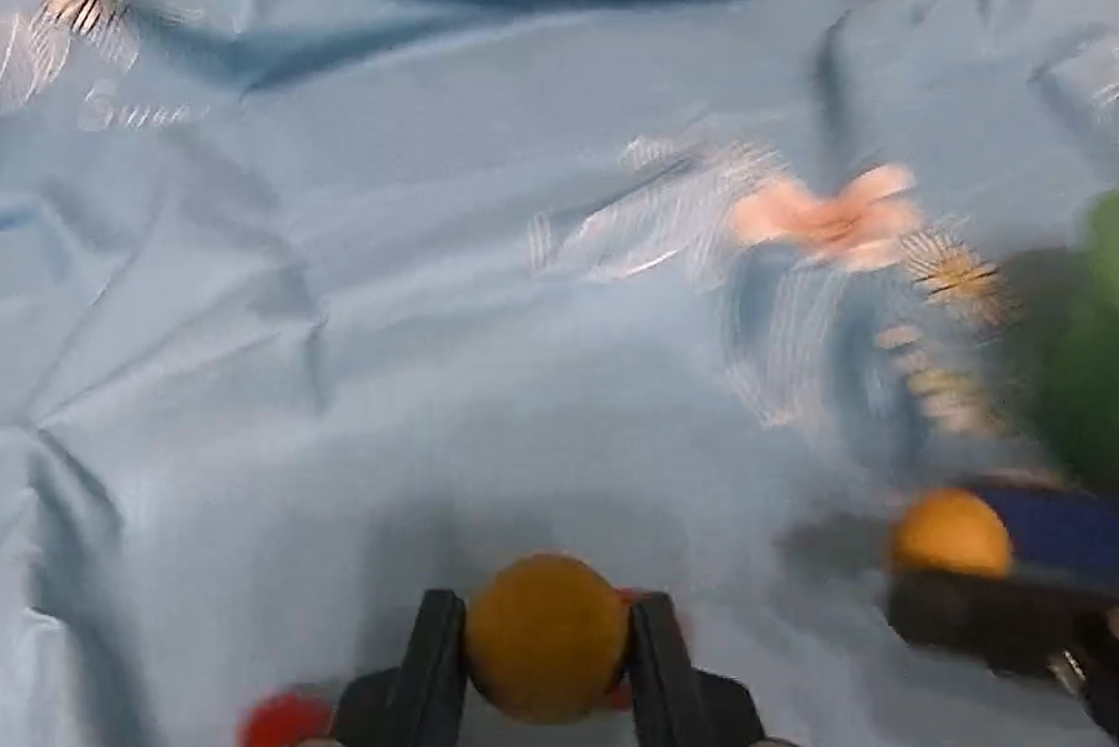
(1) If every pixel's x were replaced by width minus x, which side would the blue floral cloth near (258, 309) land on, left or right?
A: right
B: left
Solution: A
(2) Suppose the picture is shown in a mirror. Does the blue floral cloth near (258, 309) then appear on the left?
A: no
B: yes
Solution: A
